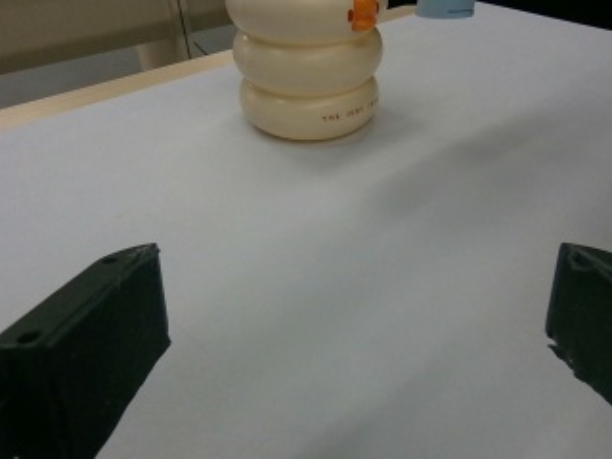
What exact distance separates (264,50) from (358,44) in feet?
0.192

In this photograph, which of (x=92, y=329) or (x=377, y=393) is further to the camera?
(x=377, y=393)

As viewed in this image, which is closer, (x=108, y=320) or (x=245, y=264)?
(x=108, y=320)

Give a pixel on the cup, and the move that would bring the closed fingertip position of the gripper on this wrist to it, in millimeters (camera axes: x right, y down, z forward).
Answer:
(310, 77), offset (-11, -102, 146)

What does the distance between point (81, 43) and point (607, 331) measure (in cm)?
168.8

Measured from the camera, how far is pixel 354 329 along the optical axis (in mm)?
181

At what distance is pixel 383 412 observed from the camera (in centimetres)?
15.3

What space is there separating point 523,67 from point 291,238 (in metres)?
0.319

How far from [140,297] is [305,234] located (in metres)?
0.148

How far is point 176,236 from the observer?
0.229 meters

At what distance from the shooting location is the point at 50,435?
0.206 feet

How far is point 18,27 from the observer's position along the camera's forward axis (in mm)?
1286

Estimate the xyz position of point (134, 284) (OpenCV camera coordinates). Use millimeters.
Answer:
(-33, 10, 81)

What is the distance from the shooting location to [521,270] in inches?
7.95

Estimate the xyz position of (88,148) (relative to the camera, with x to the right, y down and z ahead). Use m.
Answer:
(-0.154, -0.058, 0.300)

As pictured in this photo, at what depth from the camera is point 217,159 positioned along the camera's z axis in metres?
0.285

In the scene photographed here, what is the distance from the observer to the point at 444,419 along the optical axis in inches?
5.88

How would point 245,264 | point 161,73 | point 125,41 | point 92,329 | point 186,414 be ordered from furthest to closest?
point 125,41 → point 161,73 → point 245,264 → point 186,414 → point 92,329
